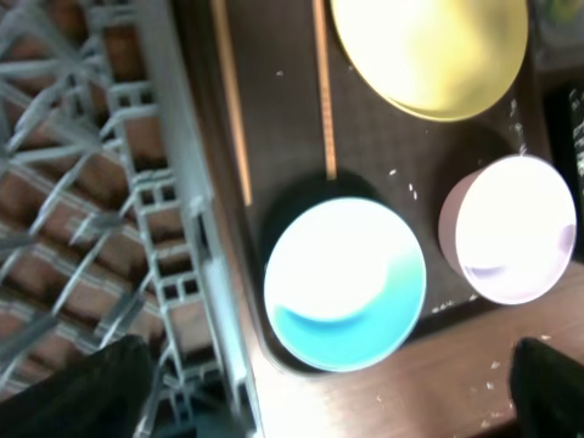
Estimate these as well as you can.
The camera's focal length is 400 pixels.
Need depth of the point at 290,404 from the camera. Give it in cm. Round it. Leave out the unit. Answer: 32
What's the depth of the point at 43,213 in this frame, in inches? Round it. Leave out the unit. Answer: 10
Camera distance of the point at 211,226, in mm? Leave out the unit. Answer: 203
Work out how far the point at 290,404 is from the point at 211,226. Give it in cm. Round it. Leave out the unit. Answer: 19
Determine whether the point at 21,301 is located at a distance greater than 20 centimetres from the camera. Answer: Yes.
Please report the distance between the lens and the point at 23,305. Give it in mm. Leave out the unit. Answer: 271
